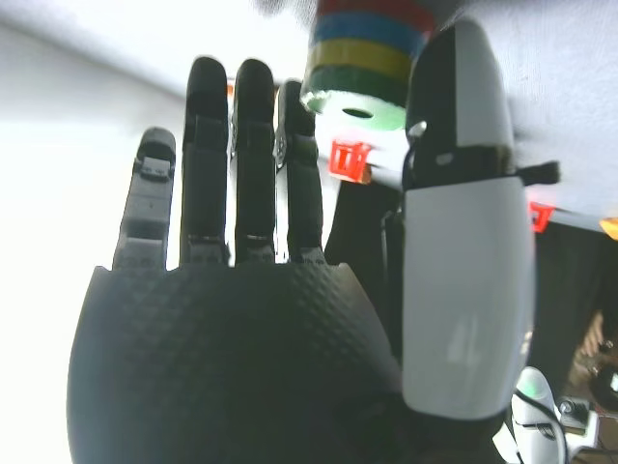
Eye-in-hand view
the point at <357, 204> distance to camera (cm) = 68.3
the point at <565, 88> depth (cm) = 13.3
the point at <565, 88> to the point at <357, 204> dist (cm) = 55.0
